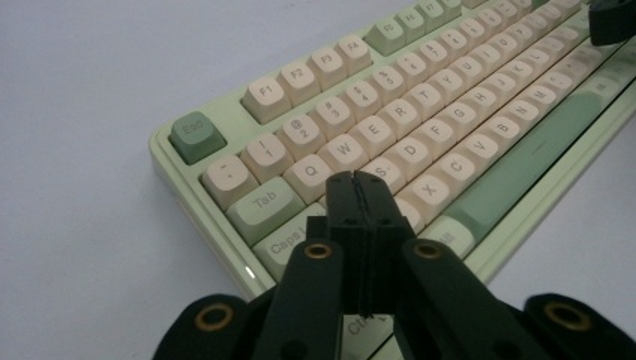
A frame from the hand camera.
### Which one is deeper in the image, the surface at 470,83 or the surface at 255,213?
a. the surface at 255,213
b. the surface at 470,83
b.

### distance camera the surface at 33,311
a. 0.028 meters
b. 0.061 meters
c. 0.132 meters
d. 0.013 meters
c.

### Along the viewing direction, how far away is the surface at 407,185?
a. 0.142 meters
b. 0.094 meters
a.

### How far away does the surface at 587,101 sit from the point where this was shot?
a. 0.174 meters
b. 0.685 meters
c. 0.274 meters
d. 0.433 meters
a.

